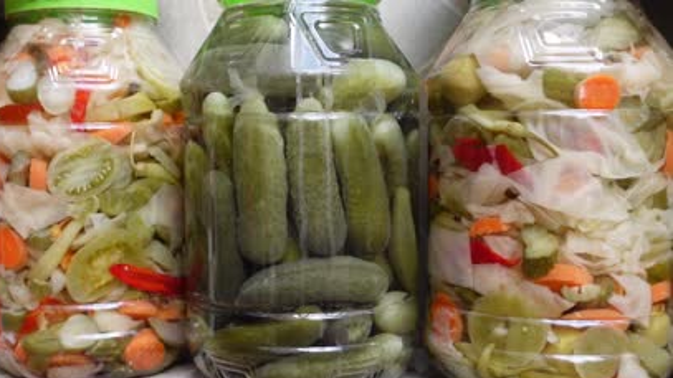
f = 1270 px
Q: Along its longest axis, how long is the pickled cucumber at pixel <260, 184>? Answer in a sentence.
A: Measured along its longest side, the pickled cucumber at pixel <260, 184> is about 4.0 inches.
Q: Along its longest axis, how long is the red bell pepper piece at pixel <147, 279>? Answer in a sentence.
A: Measured along its longest side, the red bell pepper piece at pixel <147, 279> is about 2.0 inches.
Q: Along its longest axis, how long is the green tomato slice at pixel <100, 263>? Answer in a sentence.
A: Measured along its longest side, the green tomato slice at pixel <100, 263> is about 2.2 inches.
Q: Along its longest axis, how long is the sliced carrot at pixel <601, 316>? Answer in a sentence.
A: Measured along its longest side, the sliced carrot at pixel <601, 316> is about 1.5 inches.
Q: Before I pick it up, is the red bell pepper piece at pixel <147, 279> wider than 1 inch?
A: No.
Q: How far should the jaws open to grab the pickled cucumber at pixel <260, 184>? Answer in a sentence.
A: To grasp the pickled cucumber at pixel <260, 184>, the gripper must open about 1.2 inches.
